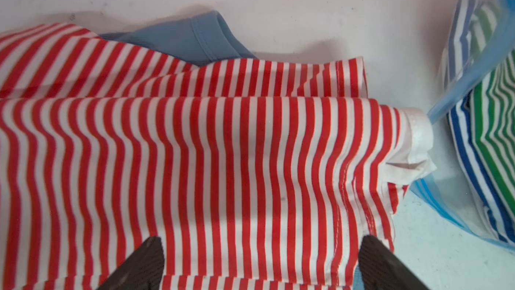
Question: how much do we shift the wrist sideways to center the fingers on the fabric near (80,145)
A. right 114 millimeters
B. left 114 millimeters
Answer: B. left 114 millimeters

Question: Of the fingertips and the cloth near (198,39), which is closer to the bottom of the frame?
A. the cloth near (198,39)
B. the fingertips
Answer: B. the fingertips

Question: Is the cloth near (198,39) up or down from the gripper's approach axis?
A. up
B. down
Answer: A. up

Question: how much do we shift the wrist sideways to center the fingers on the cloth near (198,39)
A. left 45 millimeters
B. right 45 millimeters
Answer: A. left 45 millimeters

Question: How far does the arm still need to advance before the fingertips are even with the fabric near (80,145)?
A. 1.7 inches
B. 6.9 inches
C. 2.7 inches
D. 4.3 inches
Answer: C. 2.7 inches

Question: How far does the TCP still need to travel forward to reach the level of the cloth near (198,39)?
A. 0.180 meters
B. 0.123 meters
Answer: B. 0.123 meters

